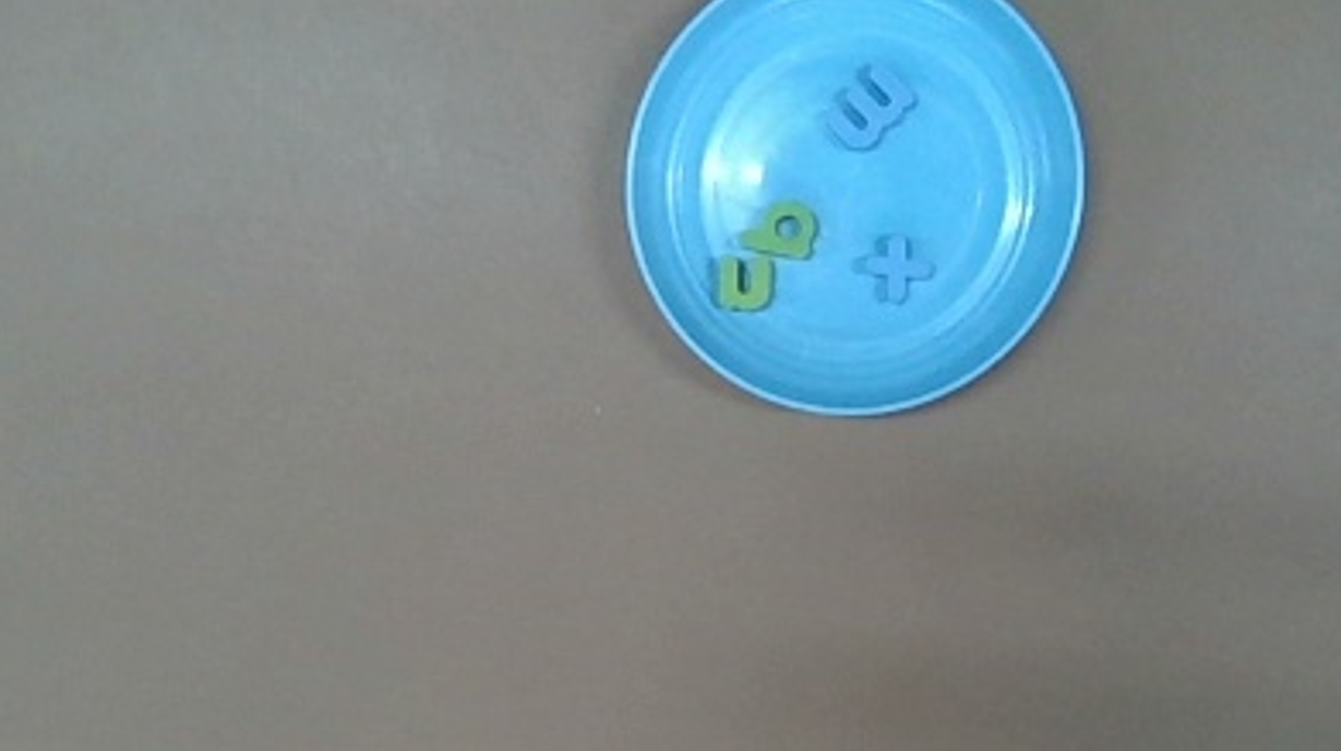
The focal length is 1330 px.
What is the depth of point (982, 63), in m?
0.579
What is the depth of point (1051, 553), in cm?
63.1
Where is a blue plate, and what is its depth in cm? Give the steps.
Pixel: (996, 66)
Opposite edges: (625, 183), (1085, 183)
Size in pixels = 1085 - 625 = 460 px
Real size: about 20.1 cm
Depth = focal length * real size / size in pixels = 1330 * 20.1 / 460 = 58.1 cm
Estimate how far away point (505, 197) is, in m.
0.610
